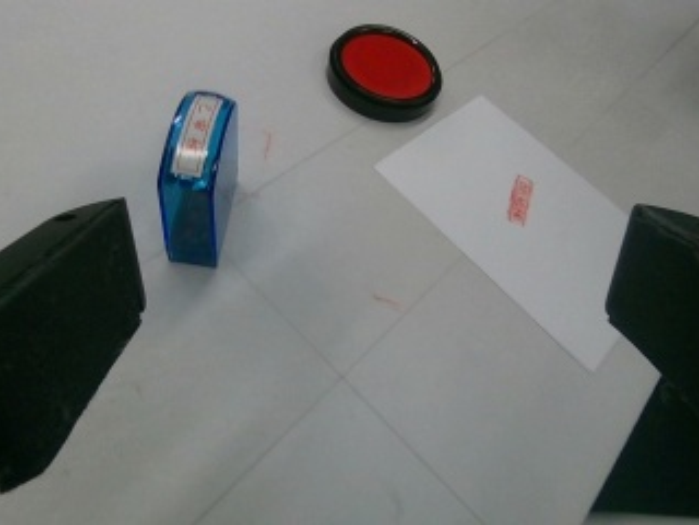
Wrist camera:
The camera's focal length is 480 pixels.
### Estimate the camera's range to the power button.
Not visible.

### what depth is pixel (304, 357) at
19.4 cm.

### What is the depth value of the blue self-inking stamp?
16.3 cm.

